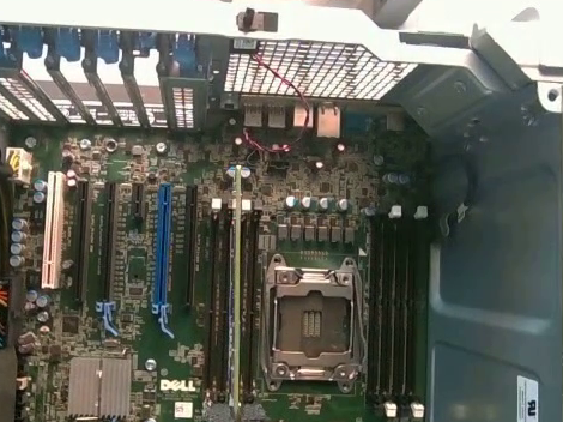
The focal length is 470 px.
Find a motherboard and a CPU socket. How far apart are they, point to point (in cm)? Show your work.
Motherboard: at (216, 278), depth ≈ 36.0 cm
CPU socket: at (314, 330), depth ≈ 36.0 cm
Offset in the image plane ≈ 8.5 cm
Depth offset = 36.0 − 36.0 = 0.0 cm
Total distance = √(offset in the image plane² + depth offset²) = √(8.5² + 0.0²) = 8.5 cm
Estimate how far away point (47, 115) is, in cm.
34.1
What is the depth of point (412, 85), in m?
0.300
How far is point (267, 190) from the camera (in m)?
0.368
